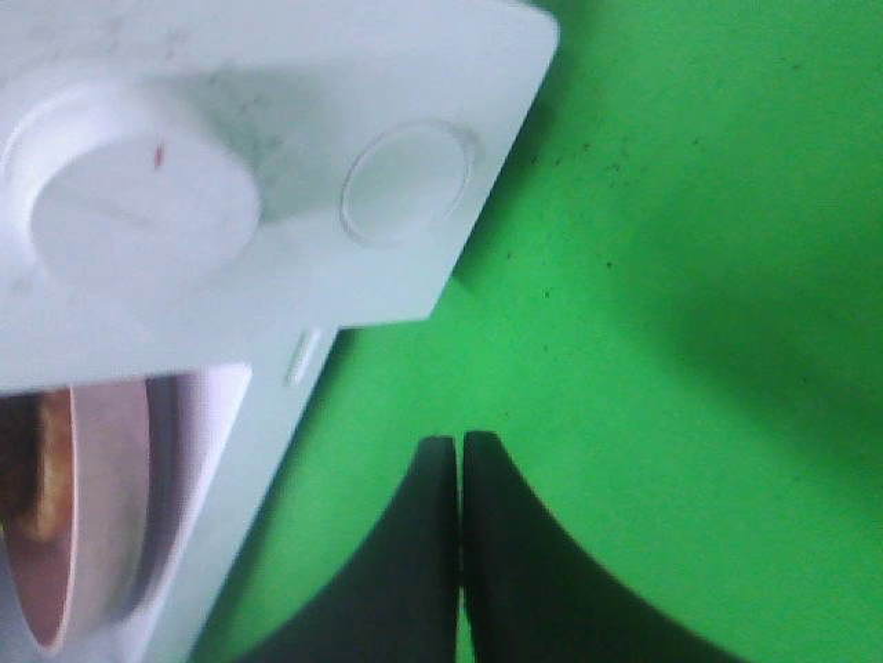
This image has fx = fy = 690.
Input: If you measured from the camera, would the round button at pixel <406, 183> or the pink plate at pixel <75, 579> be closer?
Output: round button
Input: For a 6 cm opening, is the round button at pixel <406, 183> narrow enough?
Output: yes
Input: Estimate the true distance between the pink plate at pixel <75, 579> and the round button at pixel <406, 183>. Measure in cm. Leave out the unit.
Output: 18.9
